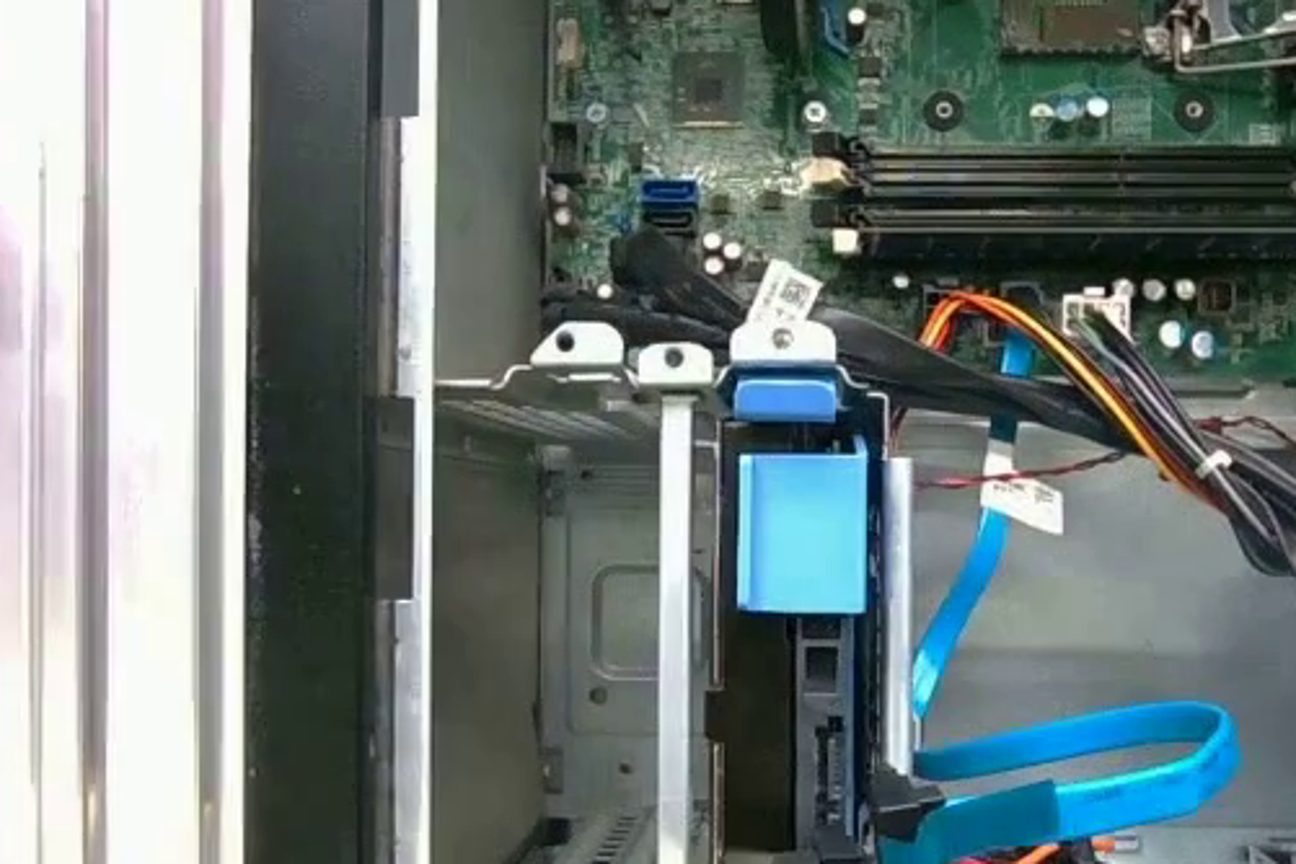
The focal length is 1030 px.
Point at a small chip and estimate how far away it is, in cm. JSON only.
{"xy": [707, 99], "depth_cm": 31.0}
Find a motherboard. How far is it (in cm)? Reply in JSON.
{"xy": [901, 86], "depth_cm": 30.9}
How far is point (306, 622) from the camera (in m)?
0.16
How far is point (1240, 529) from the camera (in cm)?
25.3
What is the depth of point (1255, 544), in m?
0.25
